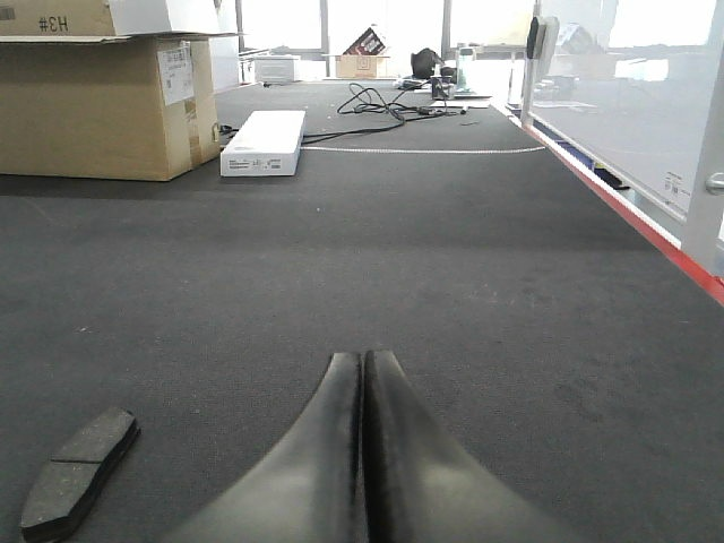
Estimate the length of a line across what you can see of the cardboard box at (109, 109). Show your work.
Physical size: about 24.4 cm
Opposite edges: (109, 39), (109, 178)
Apparent size = 178 - 39 = 139 px
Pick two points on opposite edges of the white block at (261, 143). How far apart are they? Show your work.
Physical size: about 14.4 cm
Opposite edges: (229, 143), (300, 143)
Apparent size = 300 - 229 = 71 px
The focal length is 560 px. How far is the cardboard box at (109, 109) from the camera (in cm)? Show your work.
Distance from the camera = focal length * physical size / apparent size = 560 * 24.4 / 139 = 98.3 cm
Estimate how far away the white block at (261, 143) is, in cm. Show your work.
Distance from the camera = focal length * physical size / apparent size = 560 * 14.4 / 71 = 113.6 cm
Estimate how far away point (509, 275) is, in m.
0.642
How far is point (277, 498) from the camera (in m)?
0.072
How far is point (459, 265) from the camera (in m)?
0.671
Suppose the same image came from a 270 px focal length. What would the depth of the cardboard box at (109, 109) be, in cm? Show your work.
Distance from the camera = focal length * physical size / apparent size = 270 * 24.4 / 139 = 47.4 cm
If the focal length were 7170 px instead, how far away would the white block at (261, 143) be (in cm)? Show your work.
Distance from the camera = focal length * physical size / apparent size = 7170 * 14.4 / 71 = 1454.2 cm
